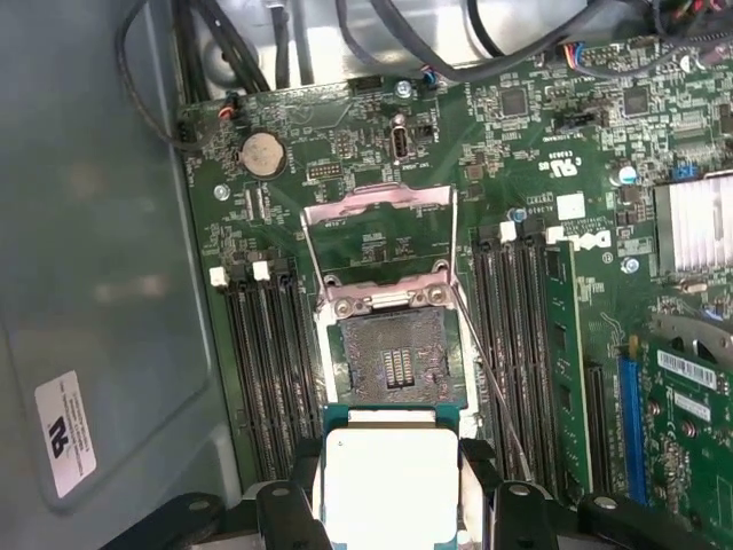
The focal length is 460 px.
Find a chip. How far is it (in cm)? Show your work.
Location: (635, 96)
Endpoints: (636, 86), (636, 115)
Size in the image = 115 − 86 = 29 px
Actual size ≈ 1.4 cm
Distance from the camera = focal length × actual size / size in the image = 460 × 1.4 / 29 = 22.2 cm
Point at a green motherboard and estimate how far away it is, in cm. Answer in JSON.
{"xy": [561, 195], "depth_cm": 22.4}
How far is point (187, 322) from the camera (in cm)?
21.2
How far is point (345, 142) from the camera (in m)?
0.223
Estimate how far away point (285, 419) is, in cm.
23.7
